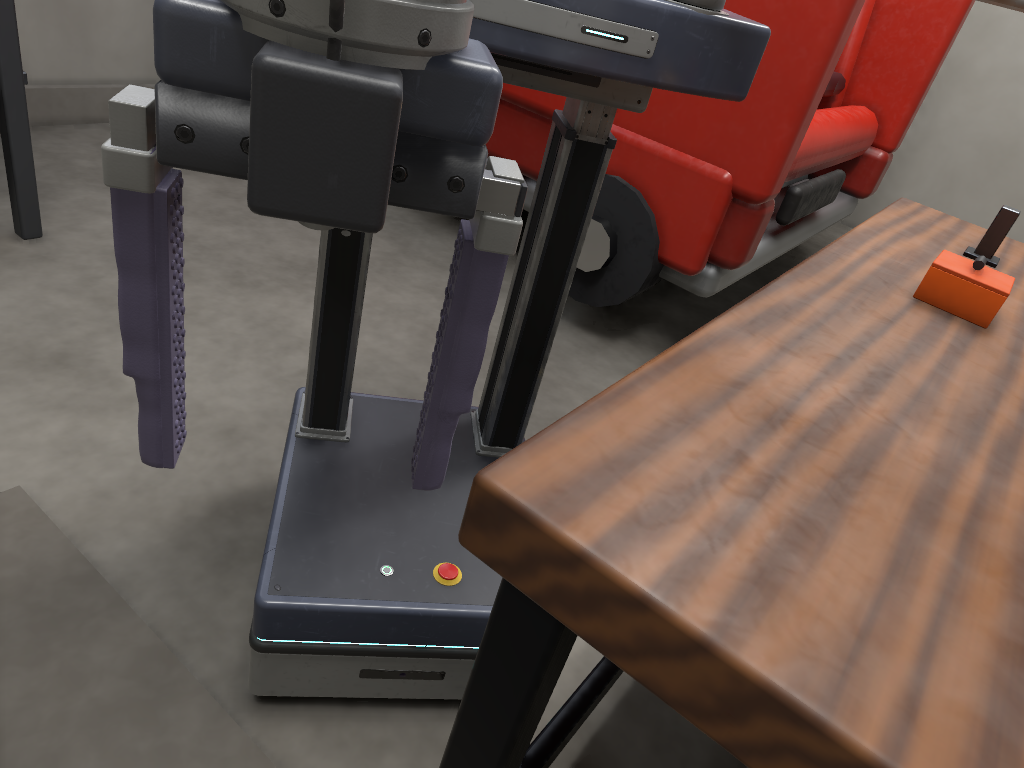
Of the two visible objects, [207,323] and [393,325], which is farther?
[393,325]

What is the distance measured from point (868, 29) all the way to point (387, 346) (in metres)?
2.77

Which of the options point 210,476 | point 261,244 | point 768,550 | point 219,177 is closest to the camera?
point 768,550

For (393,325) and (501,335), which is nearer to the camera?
(501,335)

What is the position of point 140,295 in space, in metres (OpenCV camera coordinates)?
(-0.107, -0.026, 0.209)

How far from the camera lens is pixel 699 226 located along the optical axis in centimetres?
218.3

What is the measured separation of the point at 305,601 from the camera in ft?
3.51

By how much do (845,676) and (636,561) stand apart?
0.13 m

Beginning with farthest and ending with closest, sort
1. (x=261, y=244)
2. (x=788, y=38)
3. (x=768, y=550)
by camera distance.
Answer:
(x=261, y=244) → (x=788, y=38) → (x=768, y=550)

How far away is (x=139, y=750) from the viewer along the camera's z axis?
3.546 ft

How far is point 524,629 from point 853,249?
896 mm

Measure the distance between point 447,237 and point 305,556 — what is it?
6.769ft

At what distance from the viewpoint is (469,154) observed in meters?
0.19

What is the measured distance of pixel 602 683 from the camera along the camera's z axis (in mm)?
1049

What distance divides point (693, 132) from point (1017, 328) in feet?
4.28

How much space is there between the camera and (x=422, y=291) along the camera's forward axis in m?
2.55

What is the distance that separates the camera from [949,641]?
45.6 cm

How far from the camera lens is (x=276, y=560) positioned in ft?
3.67

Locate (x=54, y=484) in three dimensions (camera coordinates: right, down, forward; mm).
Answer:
(-928, 204, 1469)

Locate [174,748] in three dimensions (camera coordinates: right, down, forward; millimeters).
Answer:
(-510, 551, 1095)

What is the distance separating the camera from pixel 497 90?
0.592 feet

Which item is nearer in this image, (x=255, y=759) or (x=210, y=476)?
(x=255, y=759)

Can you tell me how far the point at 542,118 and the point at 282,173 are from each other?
2439 mm
